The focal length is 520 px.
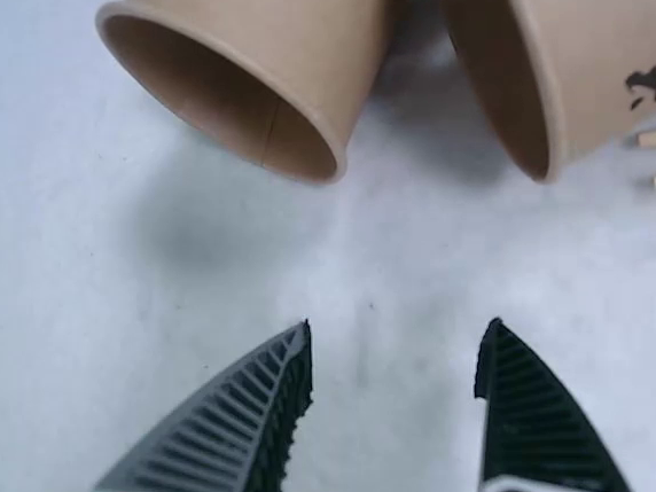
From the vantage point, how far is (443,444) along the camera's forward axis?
14.1 cm

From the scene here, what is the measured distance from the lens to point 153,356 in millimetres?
181

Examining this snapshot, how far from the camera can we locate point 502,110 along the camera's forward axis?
0.453ft

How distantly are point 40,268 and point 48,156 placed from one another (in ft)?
0.16

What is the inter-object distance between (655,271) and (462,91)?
75mm

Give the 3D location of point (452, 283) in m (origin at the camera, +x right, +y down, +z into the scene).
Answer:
(0.036, 0.011, 0.150)

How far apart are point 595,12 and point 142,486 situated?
10.6 cm

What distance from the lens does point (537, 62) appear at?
8.8 cm

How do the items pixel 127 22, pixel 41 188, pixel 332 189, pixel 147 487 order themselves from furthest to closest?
pixel 41 188 → pixel 332 189 → pixel 127 22 → pixel 147 487

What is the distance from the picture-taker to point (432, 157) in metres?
0.16

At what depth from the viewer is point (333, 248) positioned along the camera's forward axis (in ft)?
0.54

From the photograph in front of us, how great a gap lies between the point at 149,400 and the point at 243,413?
0.10m

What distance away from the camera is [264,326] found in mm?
168

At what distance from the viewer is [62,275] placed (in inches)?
8.05

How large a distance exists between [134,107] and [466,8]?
0.445ft

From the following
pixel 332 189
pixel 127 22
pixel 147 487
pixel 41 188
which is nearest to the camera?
pixel 147 487

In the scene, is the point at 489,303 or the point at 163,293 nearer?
the point at 489,303

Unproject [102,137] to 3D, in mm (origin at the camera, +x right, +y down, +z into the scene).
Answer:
(-92, -45, 214)

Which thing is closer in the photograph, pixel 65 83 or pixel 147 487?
pixel 147 487

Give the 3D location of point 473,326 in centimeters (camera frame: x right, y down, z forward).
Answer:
(4.1, 2.3, 14.5)

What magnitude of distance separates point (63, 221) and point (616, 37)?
20.0 cm

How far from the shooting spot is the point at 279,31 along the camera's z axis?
0.360 ft

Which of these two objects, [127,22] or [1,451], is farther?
[1,451]
